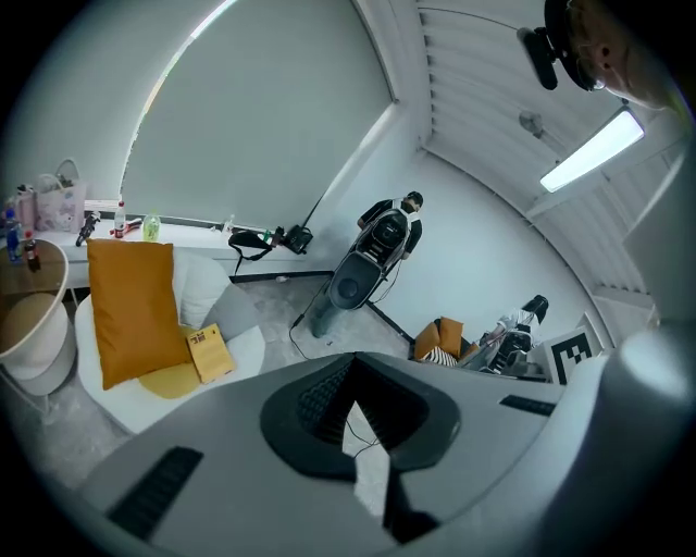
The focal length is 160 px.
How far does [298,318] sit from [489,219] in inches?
119.75

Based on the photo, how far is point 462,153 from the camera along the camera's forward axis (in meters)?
2.050

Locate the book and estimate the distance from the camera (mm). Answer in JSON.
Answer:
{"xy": [209, 351], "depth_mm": 569}

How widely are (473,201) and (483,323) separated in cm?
195.3

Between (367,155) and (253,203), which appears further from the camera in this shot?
(367,155)

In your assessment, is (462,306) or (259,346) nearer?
(259,346)

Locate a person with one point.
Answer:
(413,230)

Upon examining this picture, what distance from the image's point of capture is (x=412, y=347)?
2.446m

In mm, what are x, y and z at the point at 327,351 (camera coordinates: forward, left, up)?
(1442, 218, -716)

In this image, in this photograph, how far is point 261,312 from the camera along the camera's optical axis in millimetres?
1331

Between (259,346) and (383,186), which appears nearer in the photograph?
(259,346)

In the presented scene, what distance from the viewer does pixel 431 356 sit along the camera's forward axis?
1772mm

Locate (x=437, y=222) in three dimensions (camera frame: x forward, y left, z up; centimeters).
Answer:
(235.1, -136.3, 83.8)

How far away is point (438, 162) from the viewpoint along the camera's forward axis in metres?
2.270

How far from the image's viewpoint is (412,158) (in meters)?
2.405

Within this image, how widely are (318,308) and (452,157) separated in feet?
10.425

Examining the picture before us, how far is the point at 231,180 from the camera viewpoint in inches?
37.04

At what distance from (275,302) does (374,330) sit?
1.418 meters

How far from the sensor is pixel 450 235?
2.295m
